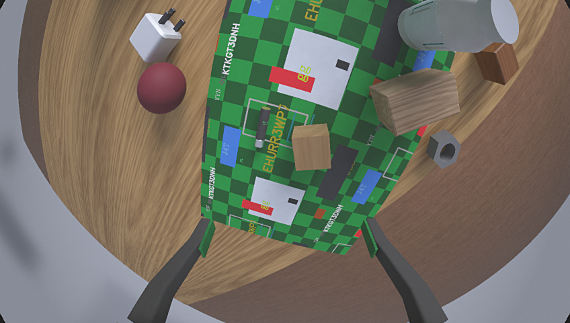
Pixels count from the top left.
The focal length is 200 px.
Q1. From where this photo was taken, how far away is the battery? No need to be exact.
A1. 206 mm

Q2. What lateral offset do the fingertips have to make up to be aligned with the ball? No need to be exact.
A2. left 120 mm

Q3. Compute the distance along the gripper's forward axis from the finger tips to the charger. No need to be exact.
A3. 85 mm

Q4. Across and up/down, how far is the charger from where the TCP is pointing? No need to be exact.
A4. left 131 mm and up 144 mm

Q5. Would moving the gripper 300 mm in its pointing direction leave it still before pixel (255, 56)? Yes or no?
A5. no

